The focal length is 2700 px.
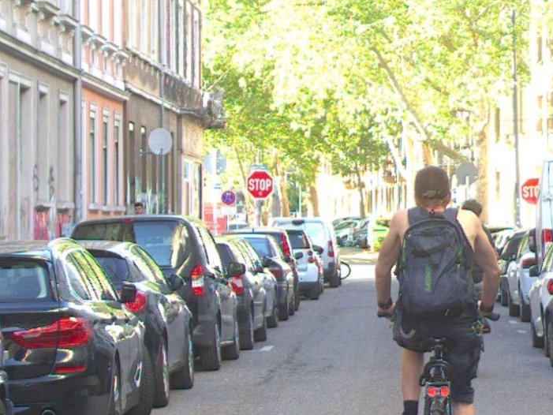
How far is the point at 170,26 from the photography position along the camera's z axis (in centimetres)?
6438

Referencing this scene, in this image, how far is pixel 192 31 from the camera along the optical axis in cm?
6990

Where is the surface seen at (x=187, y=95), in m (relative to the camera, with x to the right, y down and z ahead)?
(-2.20, -2.75, 66.84)

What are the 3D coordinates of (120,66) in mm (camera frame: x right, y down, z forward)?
(-3058, -2745, 53328)

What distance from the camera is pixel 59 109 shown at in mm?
45331

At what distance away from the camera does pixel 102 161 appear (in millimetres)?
50744

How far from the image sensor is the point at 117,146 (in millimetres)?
54143

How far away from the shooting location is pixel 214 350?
26062 millimetres

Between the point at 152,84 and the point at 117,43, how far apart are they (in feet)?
20.7

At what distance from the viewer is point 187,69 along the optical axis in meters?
67.7

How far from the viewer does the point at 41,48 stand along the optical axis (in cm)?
4294

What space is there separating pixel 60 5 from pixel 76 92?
258 cm

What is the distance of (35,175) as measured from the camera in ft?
139

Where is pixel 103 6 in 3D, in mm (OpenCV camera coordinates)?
(-3216, -3724, 50789)
